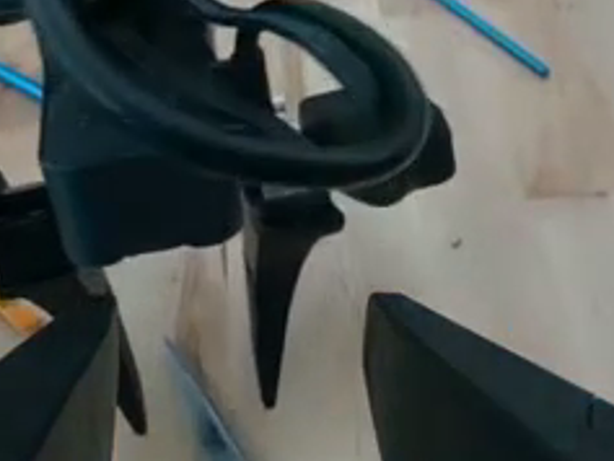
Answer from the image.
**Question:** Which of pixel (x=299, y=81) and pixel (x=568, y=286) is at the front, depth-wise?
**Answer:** Pixel (x=568, y=286), it seems.

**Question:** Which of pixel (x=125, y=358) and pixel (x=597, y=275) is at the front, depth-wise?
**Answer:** Pixel (x=125, y=358), it seems.

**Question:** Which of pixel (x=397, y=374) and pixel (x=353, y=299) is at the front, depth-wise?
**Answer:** Pixel (x=397, y=374), it seems.

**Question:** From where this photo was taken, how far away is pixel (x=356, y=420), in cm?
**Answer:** Approximately 33.2 centimeters.

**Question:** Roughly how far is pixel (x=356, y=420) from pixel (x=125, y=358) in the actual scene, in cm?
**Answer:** It's about 9.3 centimeters.

